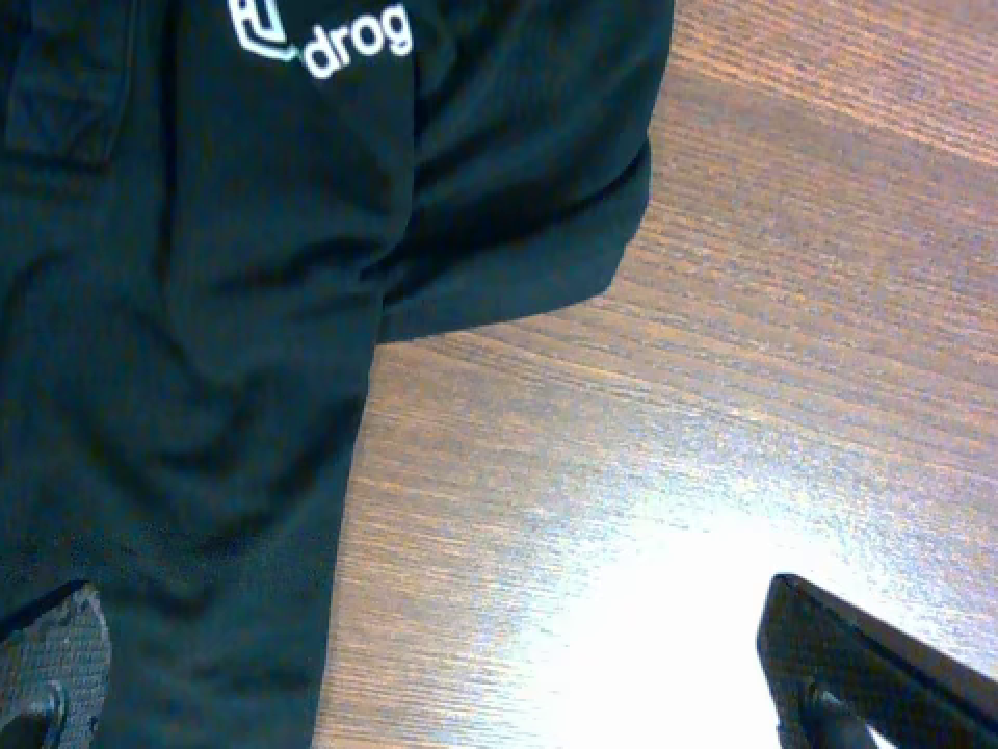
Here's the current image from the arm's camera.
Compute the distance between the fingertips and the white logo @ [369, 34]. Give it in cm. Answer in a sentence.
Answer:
Measured at the fingertips, my distance to the white logo @ [369, 34] is 14.6 centimeters.
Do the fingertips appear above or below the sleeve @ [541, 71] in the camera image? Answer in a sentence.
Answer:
In the camera image, the fingertips are below the sleeve @ [541, 71].
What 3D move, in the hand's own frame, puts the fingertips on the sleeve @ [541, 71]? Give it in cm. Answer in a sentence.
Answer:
It's 2.9 centimeters right, 6.6 centimeters up and 12.9 centimeters forward in the gripper's frame.
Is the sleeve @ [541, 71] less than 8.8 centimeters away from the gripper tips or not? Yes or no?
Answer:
no
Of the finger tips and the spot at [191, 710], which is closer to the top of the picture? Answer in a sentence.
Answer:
The finger tips are closer to the top edge than the spot at [191, 710].
